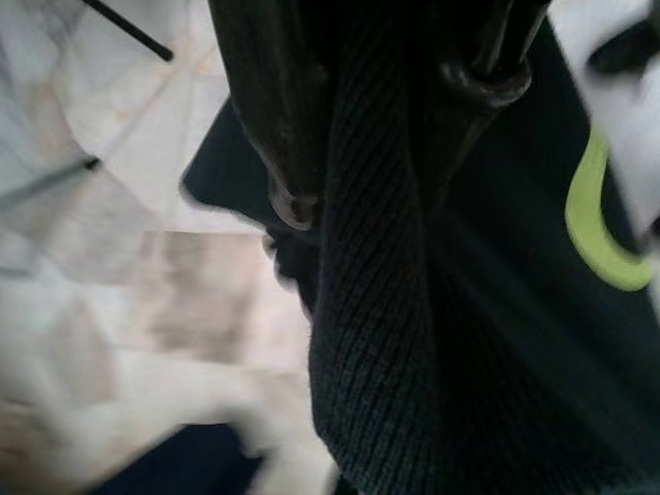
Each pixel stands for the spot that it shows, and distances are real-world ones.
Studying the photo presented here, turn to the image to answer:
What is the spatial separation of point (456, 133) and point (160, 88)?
3.124 ft

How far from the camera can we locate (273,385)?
0.914m

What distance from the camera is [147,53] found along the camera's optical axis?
86.2cm

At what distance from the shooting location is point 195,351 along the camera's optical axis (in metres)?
0.967

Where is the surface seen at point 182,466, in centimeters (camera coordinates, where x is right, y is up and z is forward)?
(-28.8, -41.3, 79.7)

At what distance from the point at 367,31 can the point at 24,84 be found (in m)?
1.247

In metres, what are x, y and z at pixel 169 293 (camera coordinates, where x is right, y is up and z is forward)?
(-0.374, -0.091, 0.959)

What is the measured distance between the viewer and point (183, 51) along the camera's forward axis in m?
0.839

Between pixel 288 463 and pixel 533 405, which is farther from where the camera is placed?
pixel 288 463

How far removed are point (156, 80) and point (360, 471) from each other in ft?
3.212

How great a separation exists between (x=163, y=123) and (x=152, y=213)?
20.3cm

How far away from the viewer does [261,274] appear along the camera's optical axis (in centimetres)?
87.4

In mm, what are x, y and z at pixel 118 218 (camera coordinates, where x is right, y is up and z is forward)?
(-500, 86, 968)

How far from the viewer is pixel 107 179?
957 millimetres

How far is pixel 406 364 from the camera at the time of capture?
0.183 ft

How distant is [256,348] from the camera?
911mm

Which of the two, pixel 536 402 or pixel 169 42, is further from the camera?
pixel 169 42

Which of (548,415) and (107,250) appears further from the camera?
(107,250)

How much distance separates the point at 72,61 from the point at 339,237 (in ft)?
3.712

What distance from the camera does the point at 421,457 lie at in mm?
56
